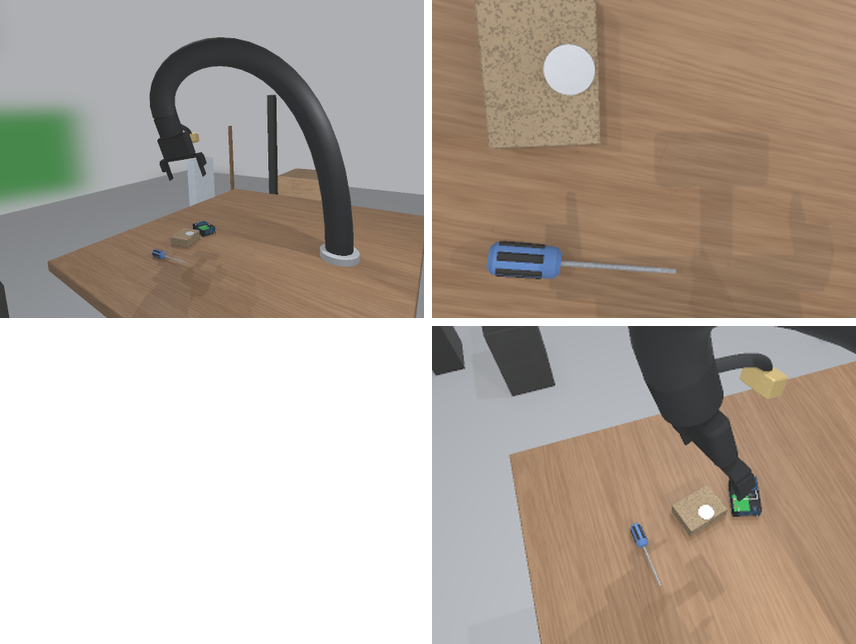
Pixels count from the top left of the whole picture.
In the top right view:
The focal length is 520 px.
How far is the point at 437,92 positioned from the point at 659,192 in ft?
0.443

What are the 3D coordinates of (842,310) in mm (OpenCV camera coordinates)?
(138, 106, 362)

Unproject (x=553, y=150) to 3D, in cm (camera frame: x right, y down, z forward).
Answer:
(-5.2, -0.5, 29.9)

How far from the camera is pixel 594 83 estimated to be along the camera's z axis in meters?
0.266

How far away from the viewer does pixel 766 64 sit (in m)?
0.301

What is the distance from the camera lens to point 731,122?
309 millimetres

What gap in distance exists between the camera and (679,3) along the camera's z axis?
0.283 metres

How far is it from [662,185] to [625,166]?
0.026m

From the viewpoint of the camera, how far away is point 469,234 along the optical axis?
30.8 cm

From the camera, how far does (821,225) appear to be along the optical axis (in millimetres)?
339

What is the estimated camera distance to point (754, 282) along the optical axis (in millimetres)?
345

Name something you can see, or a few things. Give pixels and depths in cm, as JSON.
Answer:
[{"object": "coin", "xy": [569, 69], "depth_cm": 26.0}, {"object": "screwdriver", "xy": [542, 261], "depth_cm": 29.9}, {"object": "box", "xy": [521, 75], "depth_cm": 26.0}]

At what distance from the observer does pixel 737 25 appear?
0.291 m

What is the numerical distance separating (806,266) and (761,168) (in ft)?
0.262
